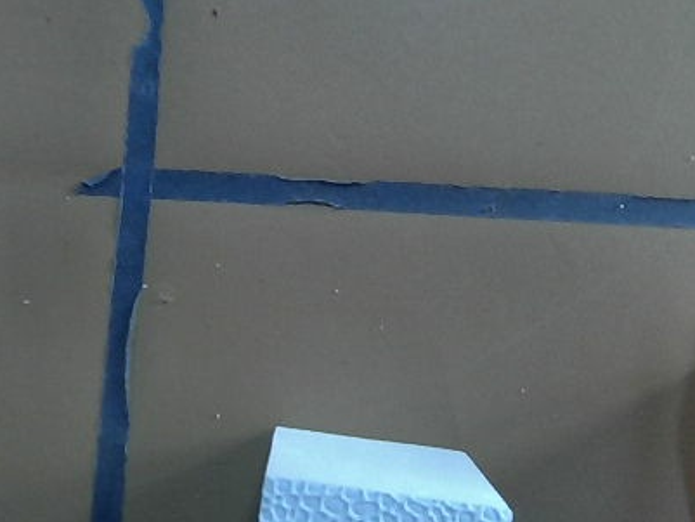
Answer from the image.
Tell me how far into the scene point <538, 44> sits, measured from the camera. (Unit: mm) No need to be exact. Answer in JSON.
=> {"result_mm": 259}
Tell me how far into the scene point <201, 118> sits, measured from the camera. (Unit: mm) No need to be exact. Answer in JSON.
=> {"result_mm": 254}
Tell me how far into the scene point <682, 198> sits, measured from the camera. (Unit: mm) No need to be exact. Answer in JSON.
=> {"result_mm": 260}
